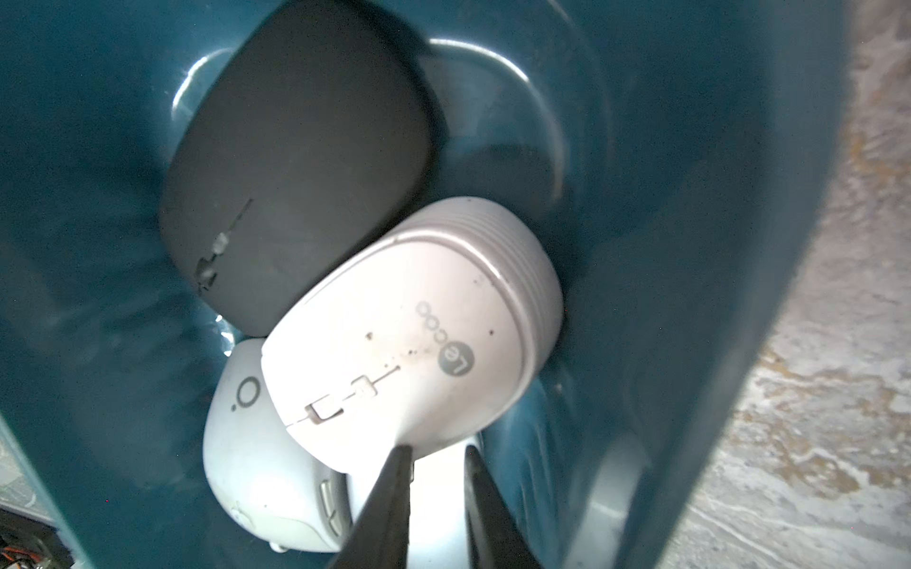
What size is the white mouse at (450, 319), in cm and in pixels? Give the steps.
Physical size ~ 9.4 cm
Edges: (290, 433), (544, 253)
Size in the image = sqrt((544 - 290)**2 + (433 - 253)**2) = 311 px
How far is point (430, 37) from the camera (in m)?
0.086
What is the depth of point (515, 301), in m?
0.080
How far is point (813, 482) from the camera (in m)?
0.113
